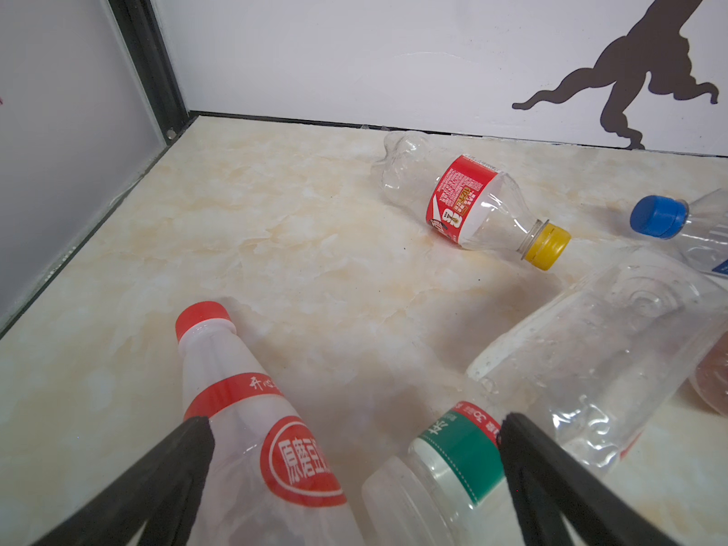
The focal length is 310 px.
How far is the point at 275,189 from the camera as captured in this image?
0.28 metres

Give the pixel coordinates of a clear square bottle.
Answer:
[596, 358]

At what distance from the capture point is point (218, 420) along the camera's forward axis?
12.1cm

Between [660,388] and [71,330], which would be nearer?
[660,388]

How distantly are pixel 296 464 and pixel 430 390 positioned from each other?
0.09 m

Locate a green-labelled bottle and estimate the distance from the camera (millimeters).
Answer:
(446, 467), 116 millimeters

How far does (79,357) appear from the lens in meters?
0.17

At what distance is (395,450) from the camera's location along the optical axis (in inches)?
6.36

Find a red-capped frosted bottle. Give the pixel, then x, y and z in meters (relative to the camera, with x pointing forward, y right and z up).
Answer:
(241, 426), at (0.118, -0.048, -0.056)

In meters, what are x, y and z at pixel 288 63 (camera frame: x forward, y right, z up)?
(0.367, -0.094, 0.244)

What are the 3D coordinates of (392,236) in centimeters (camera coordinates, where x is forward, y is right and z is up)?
(25.8, 2.4, 2.9)

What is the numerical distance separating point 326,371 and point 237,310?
7.3 centimetres

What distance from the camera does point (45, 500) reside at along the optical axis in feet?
0.44

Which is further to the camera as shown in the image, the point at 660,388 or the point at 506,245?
the point at 506,245

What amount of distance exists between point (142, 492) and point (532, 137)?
1.661ft

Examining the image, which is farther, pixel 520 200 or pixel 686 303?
pixel 520 200

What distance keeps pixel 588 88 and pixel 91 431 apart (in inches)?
22.31

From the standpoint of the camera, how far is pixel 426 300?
0.723ft

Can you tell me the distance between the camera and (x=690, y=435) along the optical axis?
18.2cm

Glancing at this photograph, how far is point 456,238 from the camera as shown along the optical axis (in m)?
0.24
